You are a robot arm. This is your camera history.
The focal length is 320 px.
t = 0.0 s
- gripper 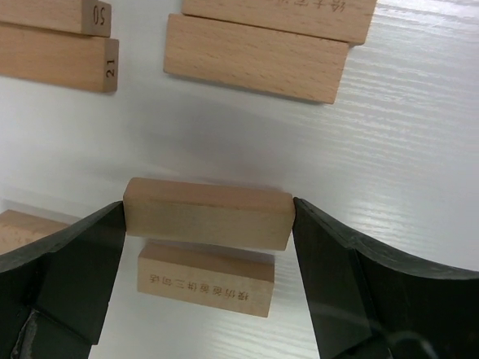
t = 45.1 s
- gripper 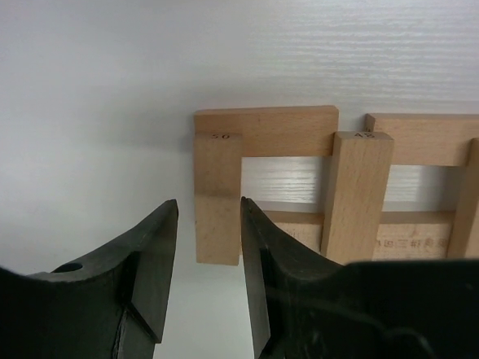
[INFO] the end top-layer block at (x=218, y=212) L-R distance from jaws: Right 4 millimeters.
